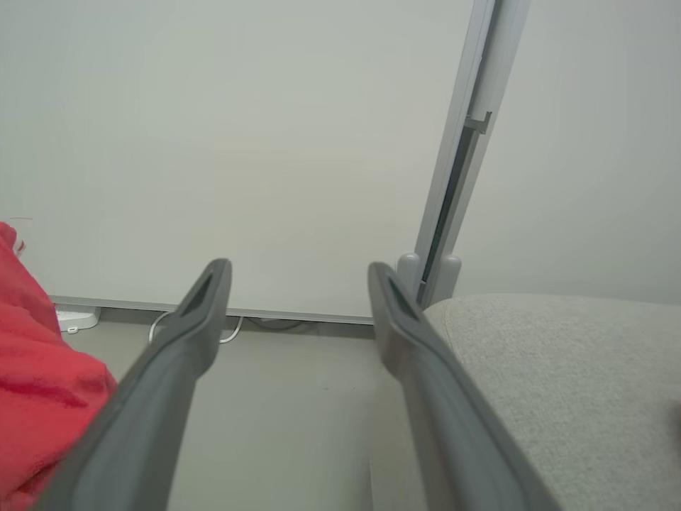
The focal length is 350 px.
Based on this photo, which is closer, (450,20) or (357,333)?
(450,20)

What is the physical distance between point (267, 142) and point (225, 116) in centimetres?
7.6

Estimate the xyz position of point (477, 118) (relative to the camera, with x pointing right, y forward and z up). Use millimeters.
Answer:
(217, 571, 218)

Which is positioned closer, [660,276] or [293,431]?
[293,431]

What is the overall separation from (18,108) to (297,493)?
75.8 cm

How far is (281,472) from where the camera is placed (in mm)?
530

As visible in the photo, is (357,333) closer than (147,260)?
No

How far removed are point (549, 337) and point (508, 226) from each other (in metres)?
0.39

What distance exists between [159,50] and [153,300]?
478 mm

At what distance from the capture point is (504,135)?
583mm

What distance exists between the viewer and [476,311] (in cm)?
37.2

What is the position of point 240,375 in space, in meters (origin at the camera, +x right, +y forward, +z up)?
(-0.199, 0.675, -0.239)

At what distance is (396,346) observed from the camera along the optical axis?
8.5cm

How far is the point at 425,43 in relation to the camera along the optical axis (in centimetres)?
50.8

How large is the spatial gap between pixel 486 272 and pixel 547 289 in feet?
0.46

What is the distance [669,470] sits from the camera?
21.3 centimetres

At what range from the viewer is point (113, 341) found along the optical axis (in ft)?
2.30

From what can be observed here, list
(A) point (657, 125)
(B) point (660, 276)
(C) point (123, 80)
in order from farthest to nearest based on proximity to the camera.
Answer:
(B) point (660, 276), (A) point (657, 125), (C) point (123, 80)

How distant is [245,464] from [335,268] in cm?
37.1

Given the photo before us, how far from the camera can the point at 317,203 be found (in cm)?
61.9

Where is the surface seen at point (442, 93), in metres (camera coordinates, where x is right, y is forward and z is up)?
(0.155, 0.544, 0.249)

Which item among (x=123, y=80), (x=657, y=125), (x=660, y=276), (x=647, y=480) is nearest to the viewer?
(x=647, y=480)

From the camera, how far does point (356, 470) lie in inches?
21.70
